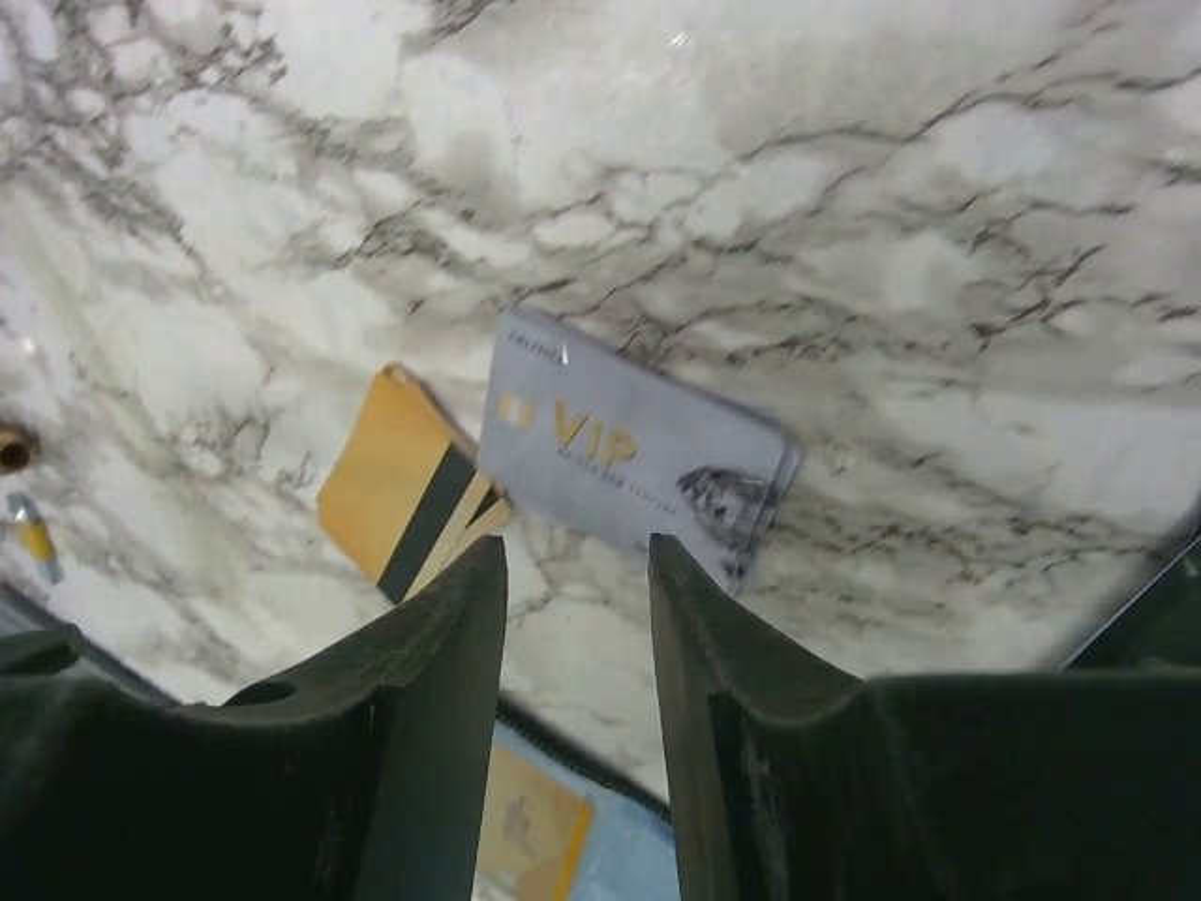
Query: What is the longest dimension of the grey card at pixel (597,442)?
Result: 3.5 inches
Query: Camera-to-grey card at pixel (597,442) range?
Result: 8.1 inches
